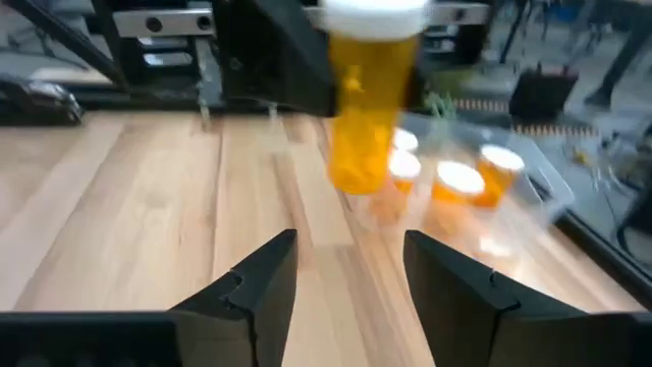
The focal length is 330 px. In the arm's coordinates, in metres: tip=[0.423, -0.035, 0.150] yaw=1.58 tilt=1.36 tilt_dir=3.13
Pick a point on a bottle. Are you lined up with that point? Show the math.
Bottle: at (372, 113)
Going straight down, the gripper lands at: (355, 240)
Offset right in the picture ≈ 0.000 m
Offset up in the picture ≈ 0.010 m
Picture right, in the arm's axes = (cos(yaw), sin(yaw)) = (cos(1.58), sin(1.58)) = (-0.009, 1.000)
Picture up, in the arm's axes = (-sin(yaw), cos(yaw)) = (-1.000, -0.009)
Move = offset right * picture right + offset up * picture up = 0.000 * (-0.009, 1.000) + 0.010 * (-1.000, -0.009) = (-0.010, 0.000) m
Goal = tip + move = (0.423, -0.035) + (-0.010, 0.000) = (0.413, -0.035) m
Distance to move = sqrt((-0.010)^2 + 0.000^2) = 0.010 m
Lined up (within 0.02 m)? 0.010 < 0.02, so yes
